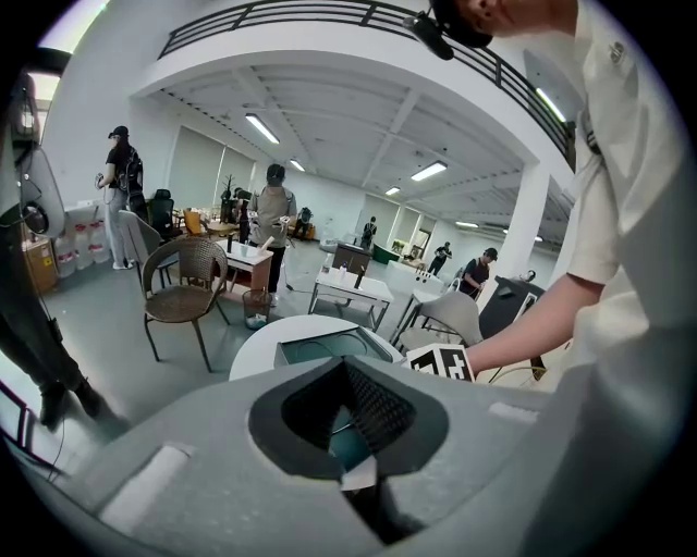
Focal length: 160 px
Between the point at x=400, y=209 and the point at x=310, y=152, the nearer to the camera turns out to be the point at x=310, y=152.
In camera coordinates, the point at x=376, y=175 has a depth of 4.48 metres.
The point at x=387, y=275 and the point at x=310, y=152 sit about 4.11 metres from each other.
